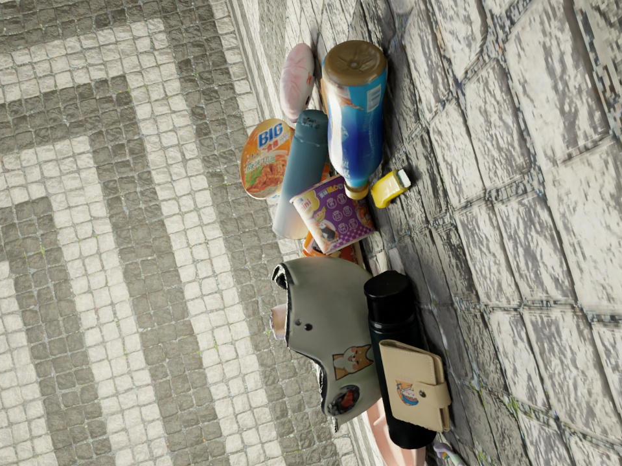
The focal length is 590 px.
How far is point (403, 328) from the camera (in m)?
0.762
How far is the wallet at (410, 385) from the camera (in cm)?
72.7
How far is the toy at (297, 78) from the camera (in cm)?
100.2
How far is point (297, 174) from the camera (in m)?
0.970
